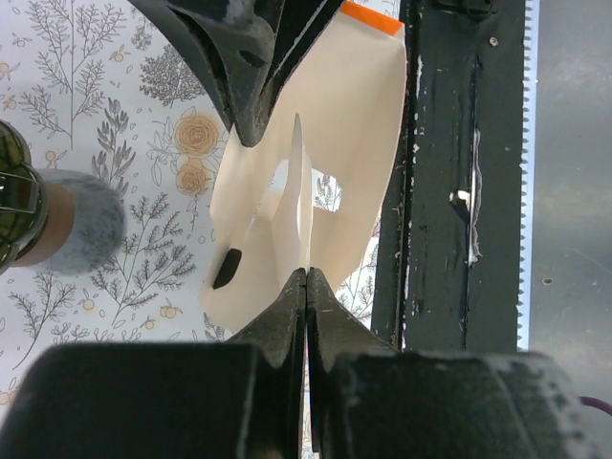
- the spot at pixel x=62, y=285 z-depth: 321 mm.
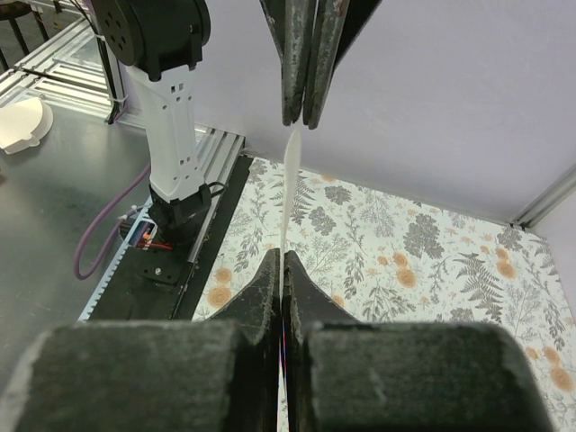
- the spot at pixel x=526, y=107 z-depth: 669 mm.
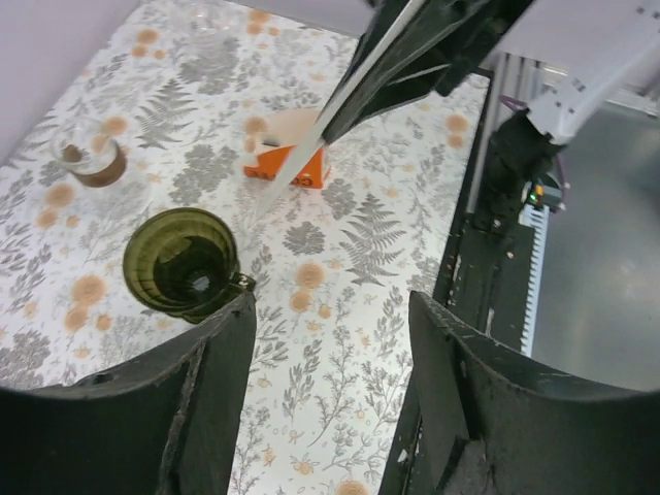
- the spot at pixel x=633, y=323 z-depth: 591 mm.
